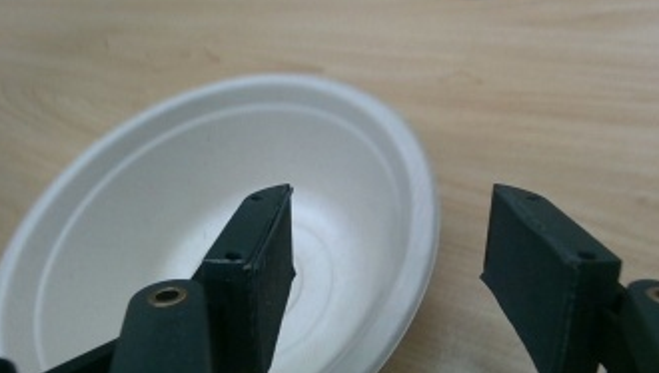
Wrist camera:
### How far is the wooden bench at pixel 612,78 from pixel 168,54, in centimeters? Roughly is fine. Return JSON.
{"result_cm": 26}

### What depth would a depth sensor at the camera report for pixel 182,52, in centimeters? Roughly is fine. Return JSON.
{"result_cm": 29}

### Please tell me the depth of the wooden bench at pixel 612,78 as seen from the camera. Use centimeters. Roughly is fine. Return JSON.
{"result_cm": 19}

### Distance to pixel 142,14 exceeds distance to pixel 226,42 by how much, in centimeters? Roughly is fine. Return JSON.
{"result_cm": 5}

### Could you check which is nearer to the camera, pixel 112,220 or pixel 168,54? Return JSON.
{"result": "pixel 112,220"}

